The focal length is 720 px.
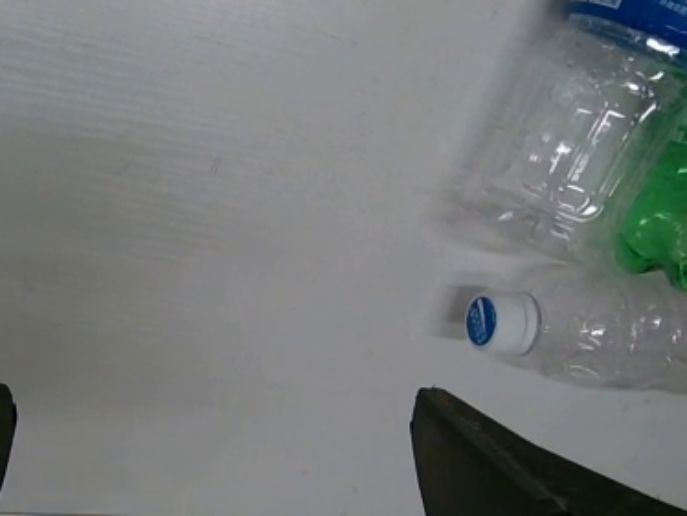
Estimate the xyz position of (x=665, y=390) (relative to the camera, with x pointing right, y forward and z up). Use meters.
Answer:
(0.204, 0.487, -0.086)

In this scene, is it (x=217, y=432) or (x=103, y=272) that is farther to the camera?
(x=217, y=432)

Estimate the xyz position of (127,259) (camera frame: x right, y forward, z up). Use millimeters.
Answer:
(-97, 316, -1)

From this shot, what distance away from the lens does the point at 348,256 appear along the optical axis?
0.358m

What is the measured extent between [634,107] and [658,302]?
14.6cm

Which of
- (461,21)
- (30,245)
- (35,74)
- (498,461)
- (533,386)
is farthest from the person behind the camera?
(533,386)

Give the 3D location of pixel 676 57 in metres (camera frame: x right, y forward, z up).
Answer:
(0.129, 0.312, 0.078)

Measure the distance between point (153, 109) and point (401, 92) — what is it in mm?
110

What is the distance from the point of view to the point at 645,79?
0.328 meters

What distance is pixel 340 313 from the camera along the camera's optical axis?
1.217 ft

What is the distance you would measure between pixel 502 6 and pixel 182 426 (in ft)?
0.815

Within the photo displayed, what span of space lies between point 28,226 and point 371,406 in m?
0.210

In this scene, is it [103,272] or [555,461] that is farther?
[103,272]

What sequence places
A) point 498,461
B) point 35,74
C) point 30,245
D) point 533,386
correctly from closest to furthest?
1. point 498,461
2. point 35,74
3. point 30,245
4. point 533,386

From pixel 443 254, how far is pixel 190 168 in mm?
140

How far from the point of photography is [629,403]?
481mm

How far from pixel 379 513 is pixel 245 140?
0.254 meters

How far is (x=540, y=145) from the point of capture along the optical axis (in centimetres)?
37.1

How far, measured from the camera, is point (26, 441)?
13.11 inches

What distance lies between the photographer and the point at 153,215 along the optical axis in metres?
0.312

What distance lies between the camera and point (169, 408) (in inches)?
14.02

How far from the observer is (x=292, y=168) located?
328 mm

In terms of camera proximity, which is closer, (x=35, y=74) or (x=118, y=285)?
(x=35, y=74)
